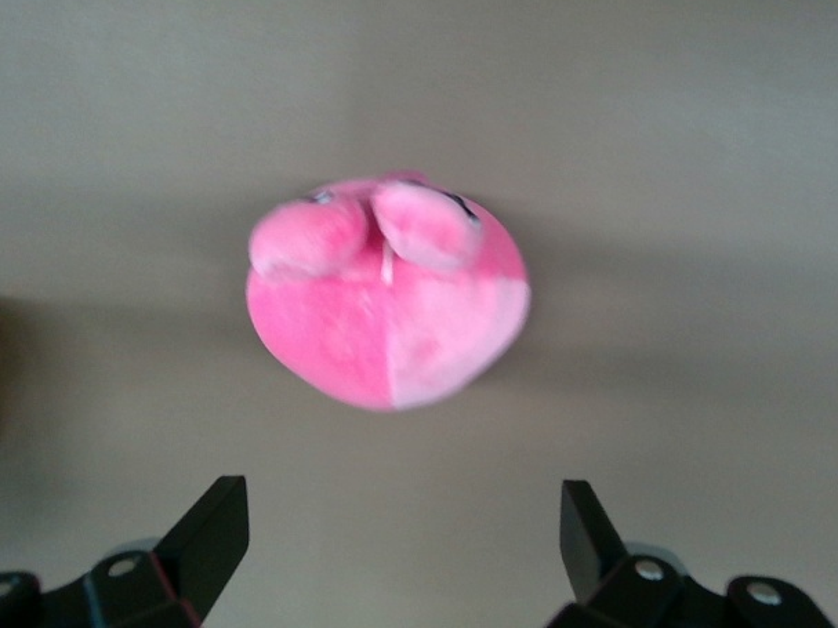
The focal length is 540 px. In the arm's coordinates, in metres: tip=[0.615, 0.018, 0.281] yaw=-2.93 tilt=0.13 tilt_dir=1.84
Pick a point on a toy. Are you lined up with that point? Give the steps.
Toy: pixel (388, 305)
Where the gripper would land: (421, 338)
Error right in the image: about -0.018 m
Error up in the image: about 0.021 m
Image right, in the arm's axes = (cos(yaw), sin(yaw)) = (cos(-2.93), sin(-2.93)) = (-0.978, -0.210)
Image up, in the arm's axes = (-sin(yaw), cos(yaw)) = (0.210, -0.978)
Move = error right * image right + error up * image up = -0.018 * (-0.978, -0.210) + 0.021 * (0.210, -0.978) = (0.022, -0.017) m
Goal = tip + move = (0.615, 0.018) + (0.022, -0.017) = (0.637, 0.001) m
Distance to move = sqrt(0.022^2 + (-0.017)^2) = 0.028 m
Lined up (within 0.02 m)? 0.028 >= 0.02, so no
